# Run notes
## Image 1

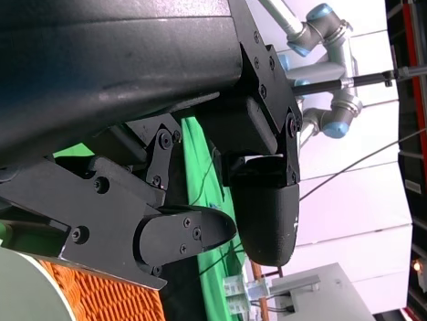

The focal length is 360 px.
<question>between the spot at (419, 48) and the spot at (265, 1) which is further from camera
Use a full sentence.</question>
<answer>As for the spot at (419, 48) and the spot at (265, 1), the farther away is the spot at (419, 48).</answer>
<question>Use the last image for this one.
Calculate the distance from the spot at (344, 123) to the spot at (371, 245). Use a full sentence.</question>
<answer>The direct distance between the spot at (344, 123) and the spot at (371, 245) works out to 89 cm.</answer>
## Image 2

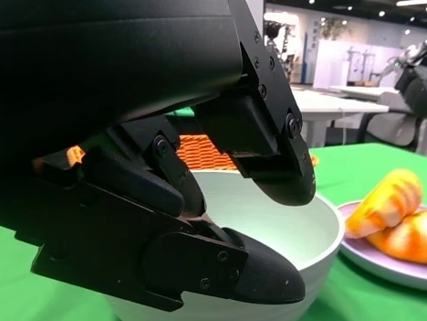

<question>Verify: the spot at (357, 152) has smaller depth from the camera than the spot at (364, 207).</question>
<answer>no</answer>
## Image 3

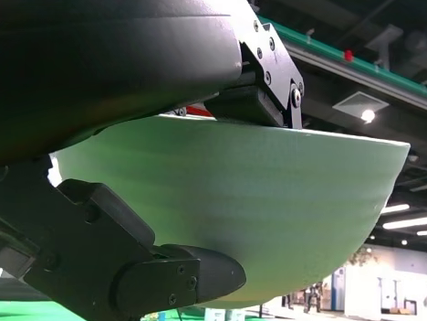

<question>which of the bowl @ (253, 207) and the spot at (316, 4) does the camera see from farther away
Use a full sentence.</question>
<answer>Ranking the bowl @ (253, 207) and the spot at (316, 4) by depth, the farther comes out as the spot at (316, 4).</answer>
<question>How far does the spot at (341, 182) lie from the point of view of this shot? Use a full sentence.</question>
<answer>By my estimate, the spot at (341, 182) is 10 cm from the camera.</answer>
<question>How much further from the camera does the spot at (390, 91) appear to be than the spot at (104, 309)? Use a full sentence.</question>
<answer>The range offset of the spot at (390, 91) beyond the spot at (104, 309) is 332 cm.</answer>
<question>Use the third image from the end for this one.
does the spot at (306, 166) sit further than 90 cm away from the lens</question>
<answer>yes</answer>
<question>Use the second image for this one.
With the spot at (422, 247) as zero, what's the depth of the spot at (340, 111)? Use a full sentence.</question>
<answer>The depth gap between the spot at (422, 247) and the farther spot at (340, 111) is 99 cm.</answer>
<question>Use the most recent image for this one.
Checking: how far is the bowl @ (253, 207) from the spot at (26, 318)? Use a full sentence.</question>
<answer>Measured point to point, the bowl @ (253, 207) and the spot at (26, 318) are 86 cm apart.</answer>
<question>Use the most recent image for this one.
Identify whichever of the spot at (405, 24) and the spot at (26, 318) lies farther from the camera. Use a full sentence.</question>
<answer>For the spot at (405, 24) versus the spot at (26, 318), the deeper object is the spot at (405, 24).</answer>
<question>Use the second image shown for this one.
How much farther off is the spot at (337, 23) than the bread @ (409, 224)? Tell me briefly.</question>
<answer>Depth-wise, the spot at (337, 23) exceeds the bread @ (409, 224) by 481 cm.</answer>
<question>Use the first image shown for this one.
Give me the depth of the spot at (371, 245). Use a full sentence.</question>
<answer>The spot at (371, 245) appears at a camera distance of 209 cm.</answer>
